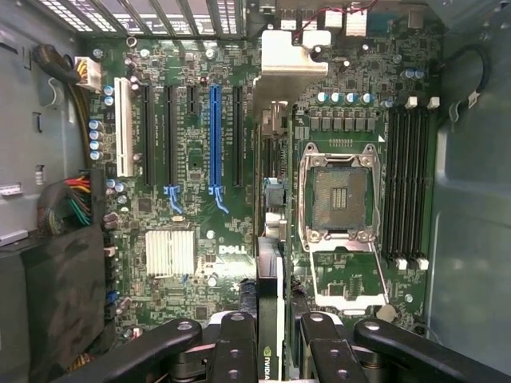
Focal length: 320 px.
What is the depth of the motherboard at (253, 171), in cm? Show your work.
Physical size ≈ 30.5 cm
Edges: (106, 173), (432, 170)
Apparent size = √((432 - 106)² + (173 - 170)²) = 326 px
Depth = focal length · physical size / apparent size = 320 · 30.5 / 326 = 29.9 cm
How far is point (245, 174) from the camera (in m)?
0.291
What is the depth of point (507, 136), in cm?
21.7
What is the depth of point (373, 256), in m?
0.303
